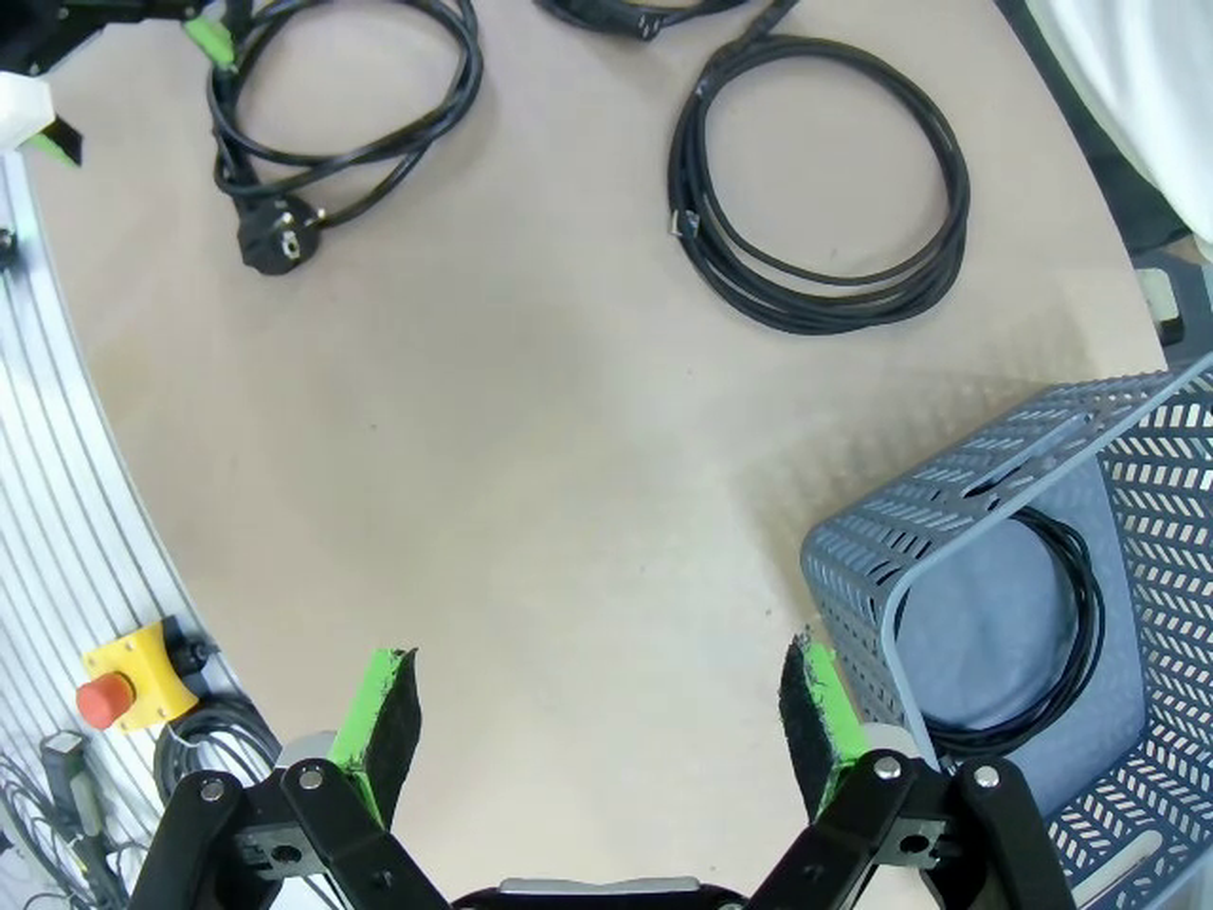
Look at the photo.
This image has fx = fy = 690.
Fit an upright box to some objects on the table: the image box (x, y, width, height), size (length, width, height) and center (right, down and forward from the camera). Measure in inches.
black power plug: [237, 195, 83, 82]; [1.6, 1.5, 1.3]; [-6.3, -4.2, 11.9] in

